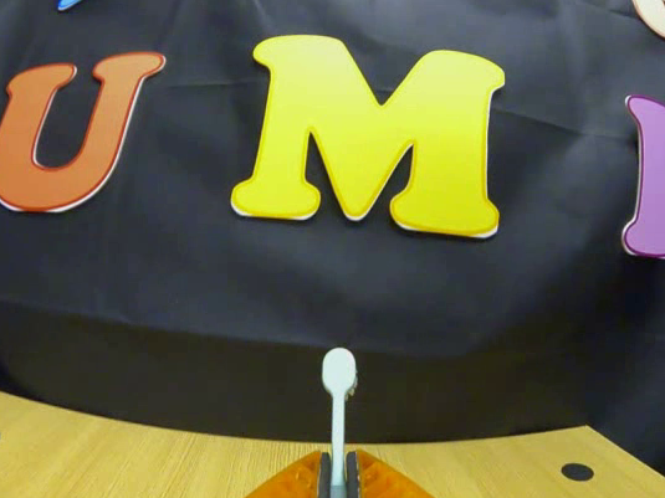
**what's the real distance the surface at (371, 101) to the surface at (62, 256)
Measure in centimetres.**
44.1

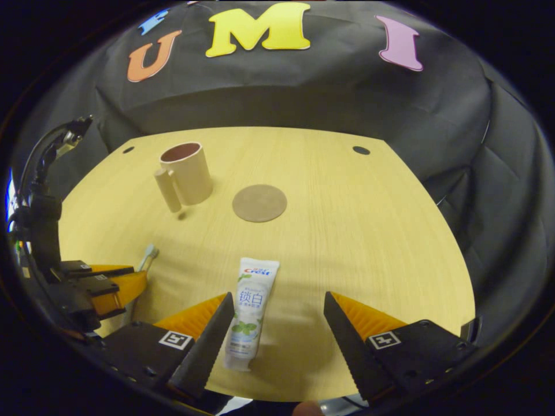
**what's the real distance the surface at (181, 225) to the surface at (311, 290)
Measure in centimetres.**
23.3

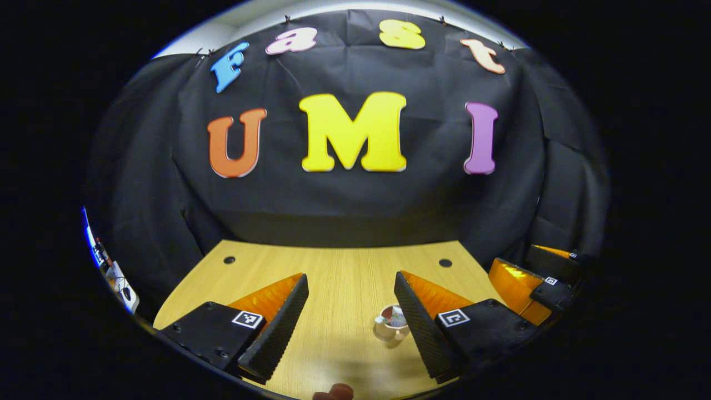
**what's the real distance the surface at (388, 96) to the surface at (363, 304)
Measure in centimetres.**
60.5

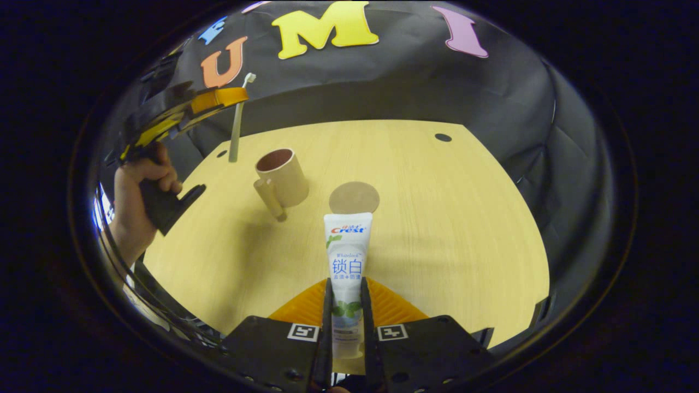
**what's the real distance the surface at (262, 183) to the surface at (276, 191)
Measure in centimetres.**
5.3

